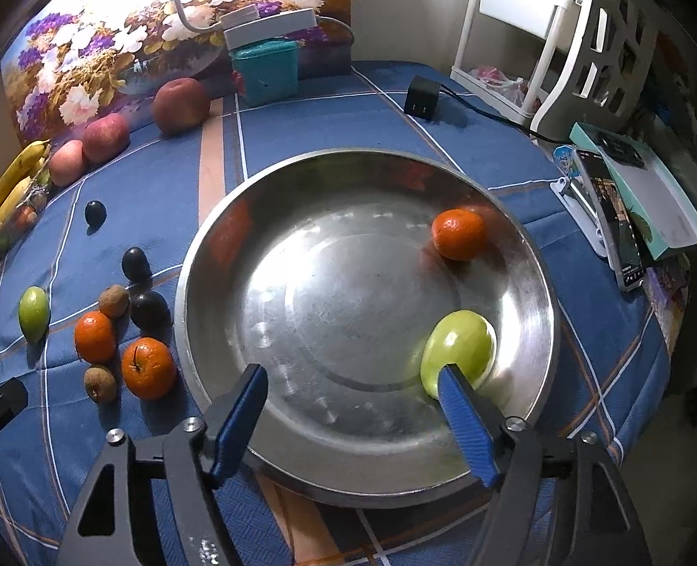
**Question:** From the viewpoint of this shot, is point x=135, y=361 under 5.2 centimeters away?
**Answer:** No

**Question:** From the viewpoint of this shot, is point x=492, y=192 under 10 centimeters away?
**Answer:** No

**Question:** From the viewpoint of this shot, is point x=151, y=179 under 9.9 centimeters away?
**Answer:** No

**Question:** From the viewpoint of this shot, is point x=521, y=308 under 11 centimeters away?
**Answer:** No

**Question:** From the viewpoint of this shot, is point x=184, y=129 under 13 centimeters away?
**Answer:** No

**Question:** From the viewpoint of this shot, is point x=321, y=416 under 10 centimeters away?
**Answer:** No

